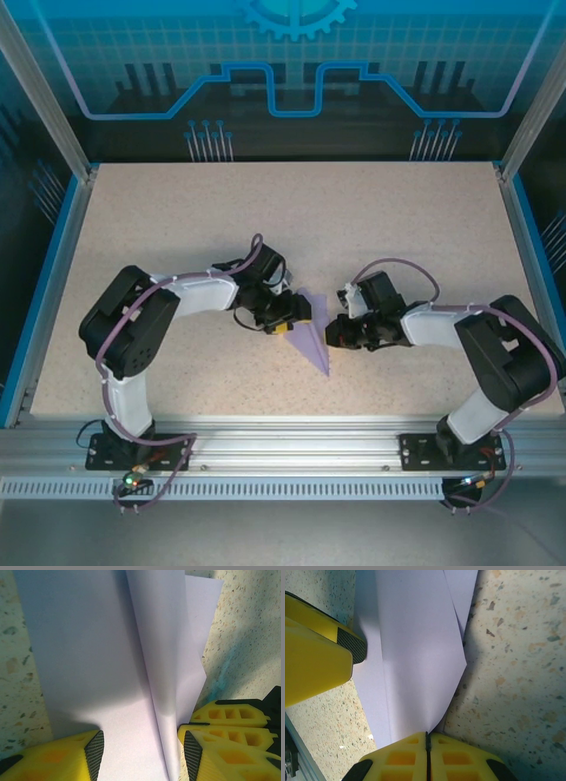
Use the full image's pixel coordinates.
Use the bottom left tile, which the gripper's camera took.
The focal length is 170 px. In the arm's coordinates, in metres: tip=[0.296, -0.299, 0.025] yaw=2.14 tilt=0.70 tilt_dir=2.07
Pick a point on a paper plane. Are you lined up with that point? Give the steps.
Paper plane: at (88, 658)
Going straight down, the gripper lands at: (127, 722)
Gap right in the image ≈ -0.017 m
Gap up in the image ≈ 0.048 m
Image right, in the arm's axes = (cos(yaw), sin(yaw)) = (cos(2.14), sin(2.14)) = (-0.539, 0.842)
Image up, in the arm's axes = (-sin(yaw), cos(yaw)) = (-0.842, -0.539)
Move = gap right × image right + gap up × image up = -0.017 × (-0.539, 0.842) + 0.048 × (-0.842, -0.539) = (-0.031, -0.040) m
New position = tip + move = (0.296, -0.299) + (-0.031, -0.040) = (0.265, -0.339) m
Distance to move = √((-0.031)² + (-0.040)²) = 0.051 m
Lined up (within 0.02 m)? 0.051 ≥ 0.02, so no
